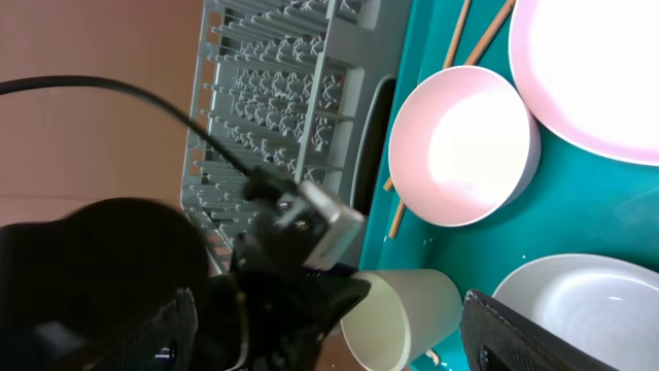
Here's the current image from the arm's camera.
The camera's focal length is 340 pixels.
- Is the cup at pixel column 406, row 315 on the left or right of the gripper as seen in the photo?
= right
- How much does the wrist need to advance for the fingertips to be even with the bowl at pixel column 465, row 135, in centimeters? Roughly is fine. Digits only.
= 20
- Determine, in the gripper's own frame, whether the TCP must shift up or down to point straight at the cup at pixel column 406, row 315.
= down
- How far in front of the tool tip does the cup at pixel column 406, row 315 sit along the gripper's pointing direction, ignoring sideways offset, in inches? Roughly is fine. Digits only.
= 4
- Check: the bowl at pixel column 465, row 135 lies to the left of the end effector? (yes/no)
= no
